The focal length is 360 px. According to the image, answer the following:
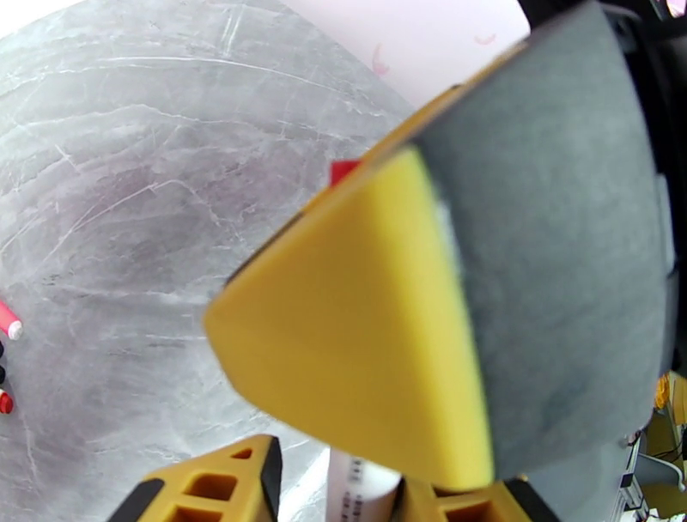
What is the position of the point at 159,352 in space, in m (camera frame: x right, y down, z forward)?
(-0.121, 0.056, 0.220)

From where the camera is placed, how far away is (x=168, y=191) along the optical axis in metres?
0.27

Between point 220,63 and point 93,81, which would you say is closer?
point 93,81

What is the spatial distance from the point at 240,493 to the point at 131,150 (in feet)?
0.99

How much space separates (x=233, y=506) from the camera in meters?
0.06

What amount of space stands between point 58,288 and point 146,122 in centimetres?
17.5

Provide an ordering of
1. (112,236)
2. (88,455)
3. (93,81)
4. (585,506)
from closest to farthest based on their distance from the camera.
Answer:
(88,455), (112,236), (93,81), (585,506)

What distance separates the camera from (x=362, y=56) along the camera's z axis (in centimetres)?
52.2

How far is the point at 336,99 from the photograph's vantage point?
0.42m

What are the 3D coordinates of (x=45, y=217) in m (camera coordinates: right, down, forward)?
(-0.230, -0.042, 0.208)

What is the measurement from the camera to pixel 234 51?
1.232ft

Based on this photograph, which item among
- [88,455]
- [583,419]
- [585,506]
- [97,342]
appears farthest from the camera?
[585,506]

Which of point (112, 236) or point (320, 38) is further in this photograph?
point (320, 38)

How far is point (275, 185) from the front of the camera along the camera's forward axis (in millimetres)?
319

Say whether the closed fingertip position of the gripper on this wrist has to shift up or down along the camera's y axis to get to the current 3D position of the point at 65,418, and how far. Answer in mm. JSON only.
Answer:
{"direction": "down", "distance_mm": 50}

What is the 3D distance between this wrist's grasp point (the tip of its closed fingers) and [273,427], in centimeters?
16.5

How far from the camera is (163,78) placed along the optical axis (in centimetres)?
31.1

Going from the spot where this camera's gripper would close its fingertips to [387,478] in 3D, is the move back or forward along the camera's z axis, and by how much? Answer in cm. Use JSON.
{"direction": "back", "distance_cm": 2.4}

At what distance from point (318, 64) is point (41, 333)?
0.45 metres

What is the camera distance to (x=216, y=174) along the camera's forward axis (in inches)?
11.66

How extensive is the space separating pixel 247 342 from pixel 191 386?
21.3 centimetres

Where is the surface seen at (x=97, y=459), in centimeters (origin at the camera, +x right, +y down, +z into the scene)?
(-15.7, 12.4, 16.8)

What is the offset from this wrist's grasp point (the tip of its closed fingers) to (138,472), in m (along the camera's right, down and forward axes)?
(-0.132, 0.084, 0.089)

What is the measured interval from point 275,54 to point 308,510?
0.50 metres

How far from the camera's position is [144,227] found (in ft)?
0.81

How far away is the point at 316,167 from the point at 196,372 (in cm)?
22.5

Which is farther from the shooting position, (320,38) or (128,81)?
(320,38)
